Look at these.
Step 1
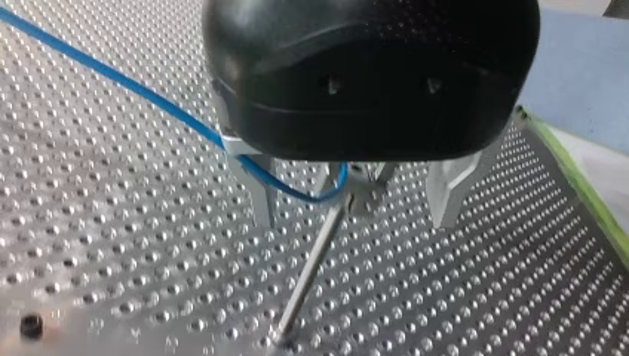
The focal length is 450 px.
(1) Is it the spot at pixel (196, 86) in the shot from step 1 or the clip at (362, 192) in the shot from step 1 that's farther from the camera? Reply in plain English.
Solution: Of the spot at pixel (196, 86) in the shot from step 1 and the clip at (362, 192) in the shot from step 1, the more remote from the camera is the spot at pixel (196, 86) in the shot from step 1.
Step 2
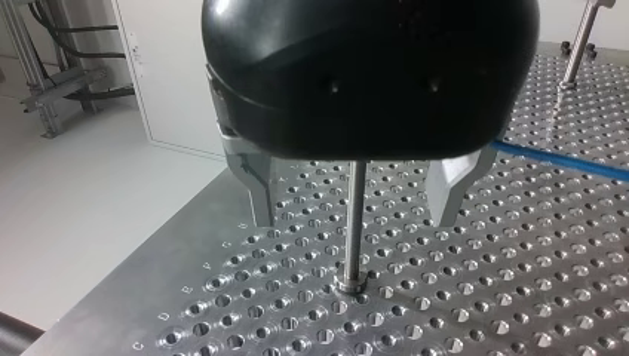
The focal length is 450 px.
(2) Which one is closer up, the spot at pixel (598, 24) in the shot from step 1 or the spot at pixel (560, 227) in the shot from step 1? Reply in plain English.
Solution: Of the two, the spot at pixel (598, 24) in the shot from step 1 and the spot at pixel (560, 227) in the shot from step 1, the one nearest the camera is the spot at pixel (560, 227) in the shot from step 1.
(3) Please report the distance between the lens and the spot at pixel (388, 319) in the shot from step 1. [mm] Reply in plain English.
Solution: The image puts the spot at pixel (388, 319) in the shot from step 1 at a depth of 317 millimetres.
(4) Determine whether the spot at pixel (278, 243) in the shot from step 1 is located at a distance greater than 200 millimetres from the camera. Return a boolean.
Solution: true
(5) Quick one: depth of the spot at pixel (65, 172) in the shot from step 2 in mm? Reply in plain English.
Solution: By my estimate, the spot at pixel (65, 172) in the shot from step 2 is 1568 millimetres from the camera.
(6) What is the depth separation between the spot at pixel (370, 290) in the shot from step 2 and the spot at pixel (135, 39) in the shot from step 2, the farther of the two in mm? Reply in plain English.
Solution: The extra depth of the spot at pixel (135, 39) in the shot from step 2 over the spot at pixel (370, 290) in the shot from step 2 is 1219 millimetres.
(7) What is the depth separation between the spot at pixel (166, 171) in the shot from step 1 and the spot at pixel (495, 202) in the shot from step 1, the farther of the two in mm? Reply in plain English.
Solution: The difference in camera distance, the spot at pixel (495, 202) in the shot from step 1 minus the spot at pixel (166, 171) in the shot from step 1, is 151 millimetres.
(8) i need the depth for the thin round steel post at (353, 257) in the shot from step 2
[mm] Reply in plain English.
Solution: The distance from the camera to the thin round steel post at (353, 257) in the shot from step 2 comes out to 242 millimetres.
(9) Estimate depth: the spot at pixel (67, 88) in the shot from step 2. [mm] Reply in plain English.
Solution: Seen from the camera, the spot at pixel (67, 88) in the shot from step 2 lies at a depth of 1767 millimetres.
